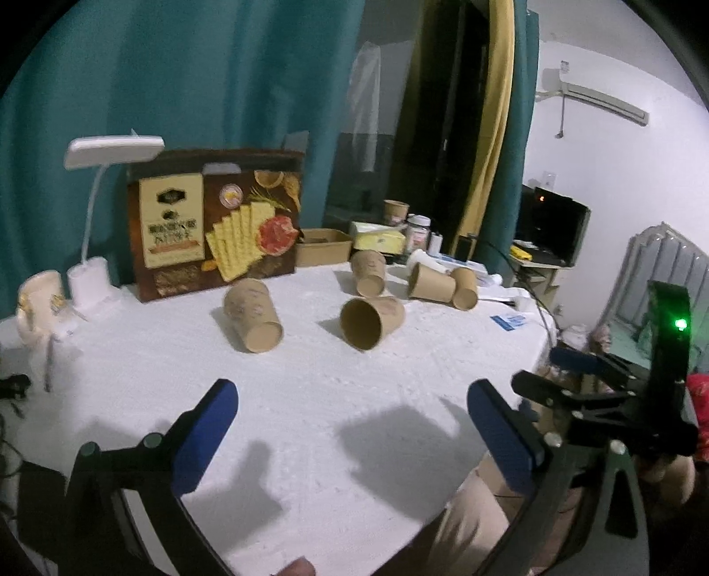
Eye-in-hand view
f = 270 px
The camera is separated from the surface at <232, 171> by 39.1 centimetres.
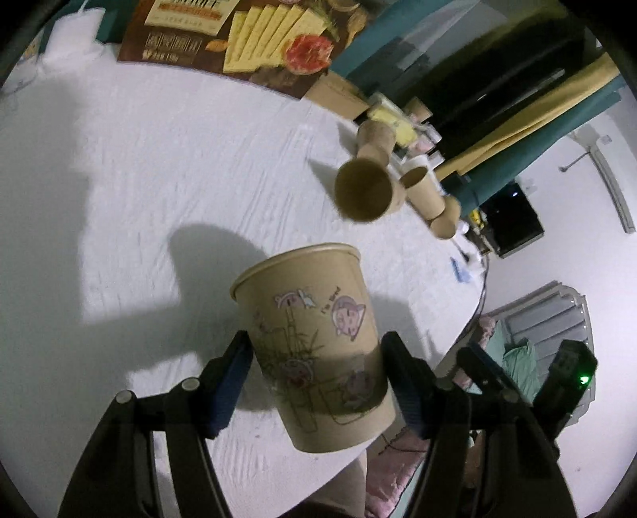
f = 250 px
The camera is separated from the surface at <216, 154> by 19.5 centimetres.
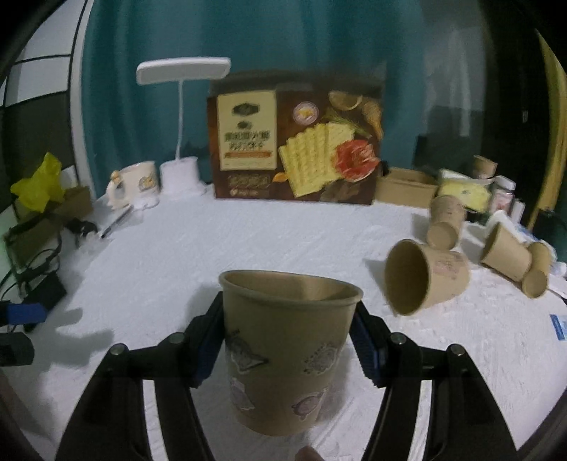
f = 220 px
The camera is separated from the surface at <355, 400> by 12.1 centimetres.
